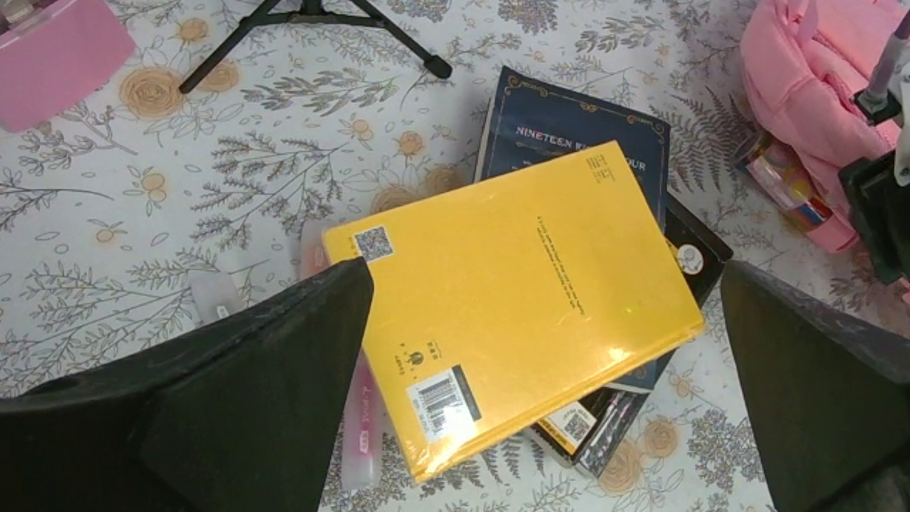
whats the distance to the pink metronome at (6,6) from the gripper fingers
Reply in plain English. Straight-line range from the fingertips to the pink metronome at (6,6): 36.3 centimeters.
